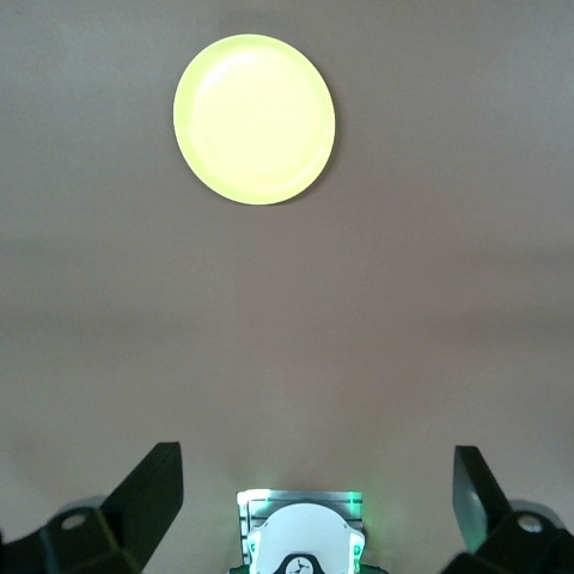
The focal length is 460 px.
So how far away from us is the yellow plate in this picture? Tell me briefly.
The yellow plate sits about 0.540 m away.
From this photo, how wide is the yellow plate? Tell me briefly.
Roughly 0.186 m.
